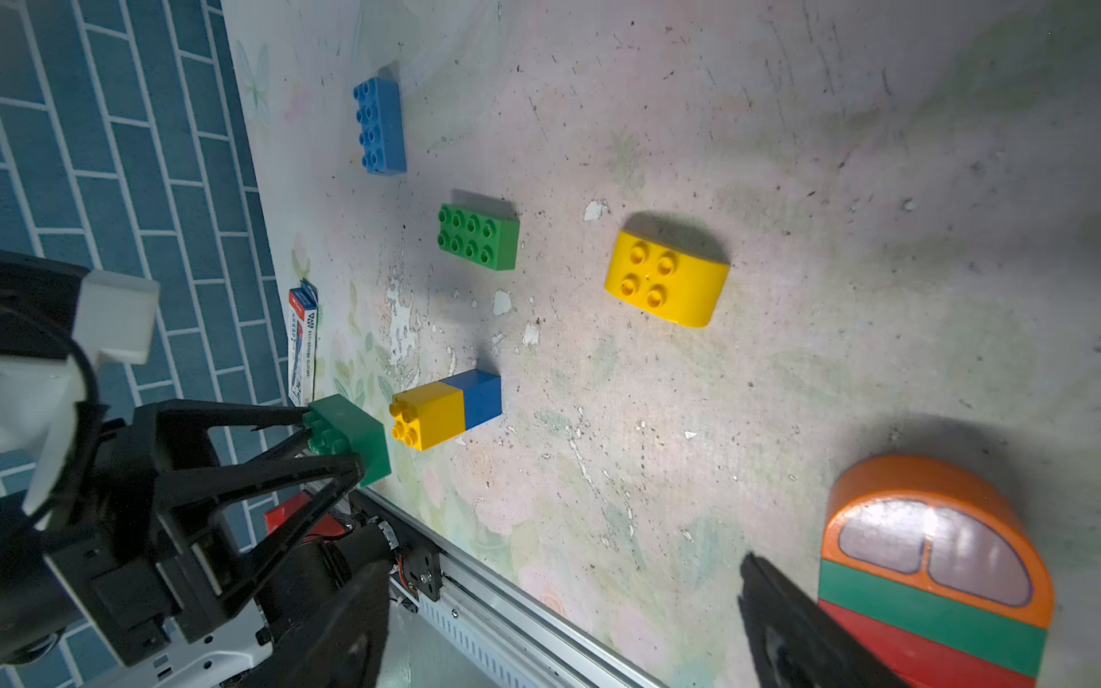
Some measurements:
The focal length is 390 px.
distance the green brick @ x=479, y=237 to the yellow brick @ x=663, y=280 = 5.4 inches
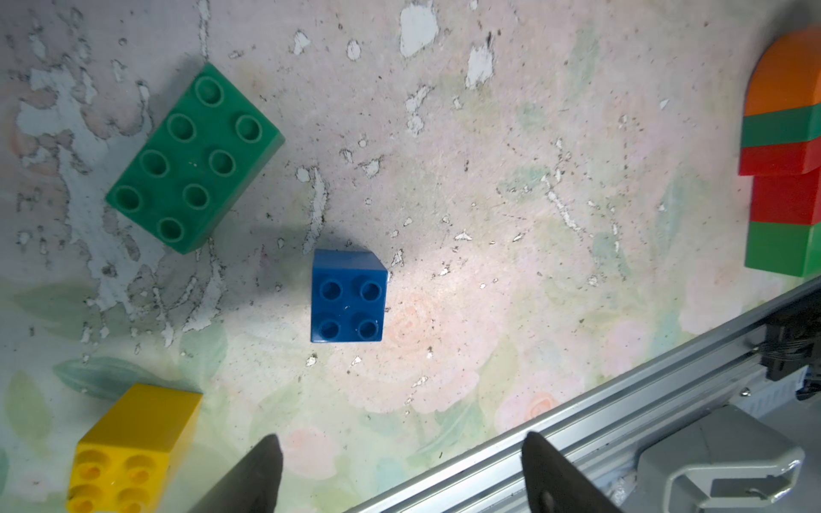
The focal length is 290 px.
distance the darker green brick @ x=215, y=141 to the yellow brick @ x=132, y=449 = 4.7 inches
